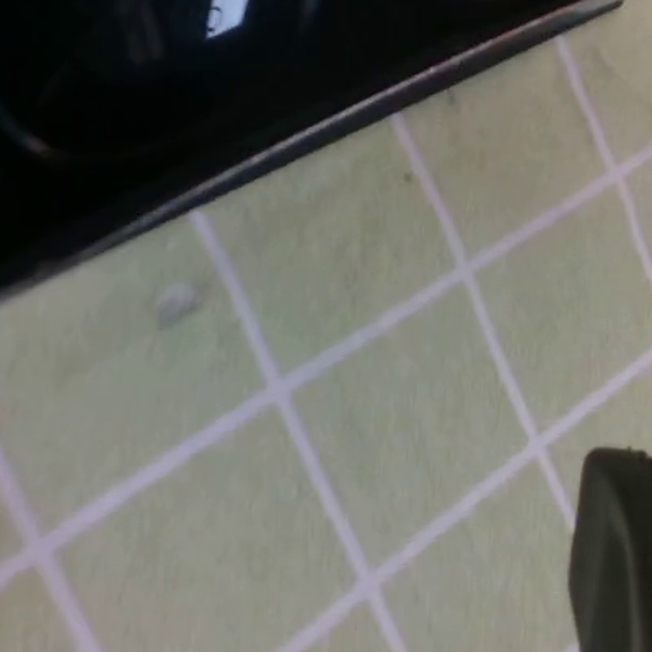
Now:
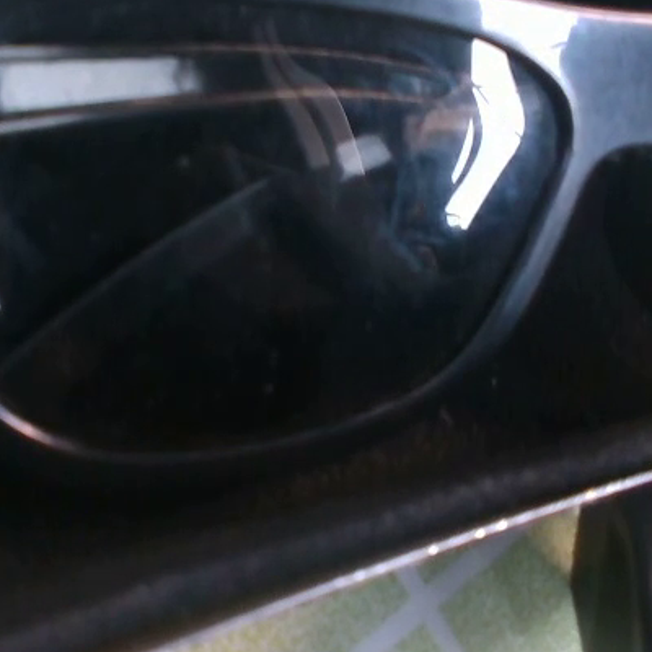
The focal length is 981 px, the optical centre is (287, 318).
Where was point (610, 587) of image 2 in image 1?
on the gripper
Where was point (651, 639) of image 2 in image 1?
on the gripper
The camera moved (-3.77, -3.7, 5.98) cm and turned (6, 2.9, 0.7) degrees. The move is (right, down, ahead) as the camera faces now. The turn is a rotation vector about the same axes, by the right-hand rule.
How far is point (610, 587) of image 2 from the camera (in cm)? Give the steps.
Same point in image 1: it moves with the camera, so can't triangulate
Estimated depth ≈ 9.9 cm
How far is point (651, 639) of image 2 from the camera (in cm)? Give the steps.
Same point in image 1: it moves with the camera, so can't triangulate
Estimated depth ≈ 7.4 cm
